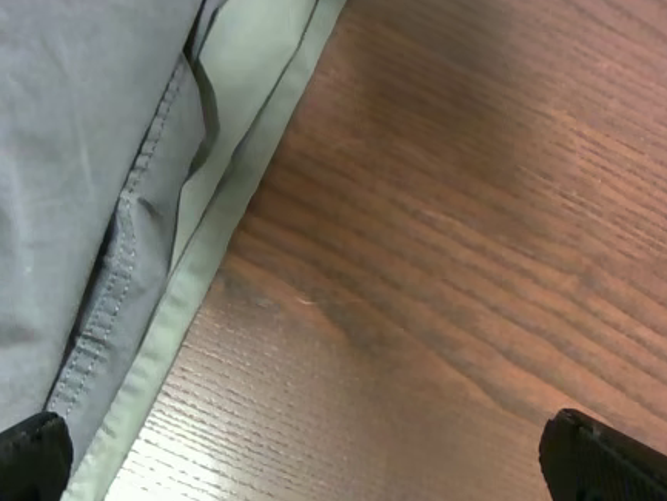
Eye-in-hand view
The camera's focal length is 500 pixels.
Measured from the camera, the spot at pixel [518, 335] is 23.5 cm away.
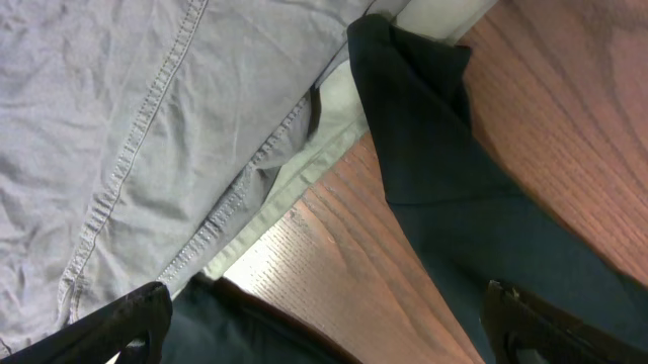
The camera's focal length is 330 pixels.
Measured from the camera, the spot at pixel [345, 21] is 20.4 cm away.
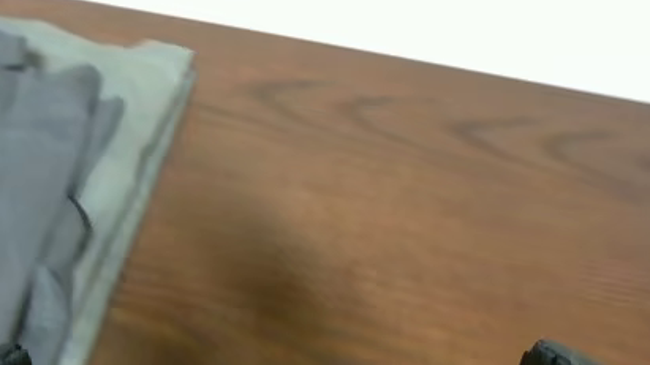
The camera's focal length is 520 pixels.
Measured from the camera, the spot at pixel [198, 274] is 35.1 cm away.
